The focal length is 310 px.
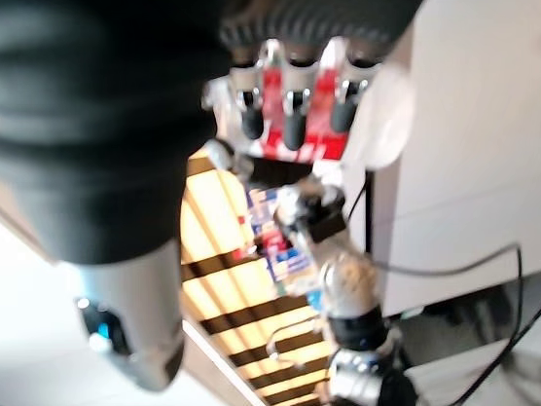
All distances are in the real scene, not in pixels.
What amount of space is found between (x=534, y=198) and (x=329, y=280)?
667 millimetres

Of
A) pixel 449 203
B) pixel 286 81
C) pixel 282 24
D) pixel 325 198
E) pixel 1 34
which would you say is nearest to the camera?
pixel 1 34

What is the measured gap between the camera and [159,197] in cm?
7.2

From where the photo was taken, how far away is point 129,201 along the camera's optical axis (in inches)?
2.79

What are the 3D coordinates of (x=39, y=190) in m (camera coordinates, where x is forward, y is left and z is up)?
(0.062, 0.048, 0.003)

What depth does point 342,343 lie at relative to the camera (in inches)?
13.10

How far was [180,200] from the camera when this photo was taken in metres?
0.082

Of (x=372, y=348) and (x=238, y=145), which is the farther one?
(x=372, y=348)

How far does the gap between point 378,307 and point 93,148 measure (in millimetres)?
326

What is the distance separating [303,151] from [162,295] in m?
0.131

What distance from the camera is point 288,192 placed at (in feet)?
0.920

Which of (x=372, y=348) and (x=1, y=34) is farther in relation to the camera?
(x=372, y=348)

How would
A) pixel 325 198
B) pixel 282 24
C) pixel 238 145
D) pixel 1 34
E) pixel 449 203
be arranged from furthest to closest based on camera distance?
pixel 449 203
pixel 325 198
pixel 238 145
pixel 282 24
pixel 1 34

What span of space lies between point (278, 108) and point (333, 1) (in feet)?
0.341

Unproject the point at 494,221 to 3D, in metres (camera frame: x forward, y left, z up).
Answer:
(0.744, -0.517, -0.044)

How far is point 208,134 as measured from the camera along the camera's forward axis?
0.081 metres

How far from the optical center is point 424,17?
1.357ft

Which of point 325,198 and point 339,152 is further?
point 325,198

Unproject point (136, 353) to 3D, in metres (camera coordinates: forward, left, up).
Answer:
(0.090, 0.040, -0.046)

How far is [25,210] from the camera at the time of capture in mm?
72

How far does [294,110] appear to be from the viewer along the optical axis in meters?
0.159

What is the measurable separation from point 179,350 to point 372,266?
244mm

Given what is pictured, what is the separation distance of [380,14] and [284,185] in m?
0.199
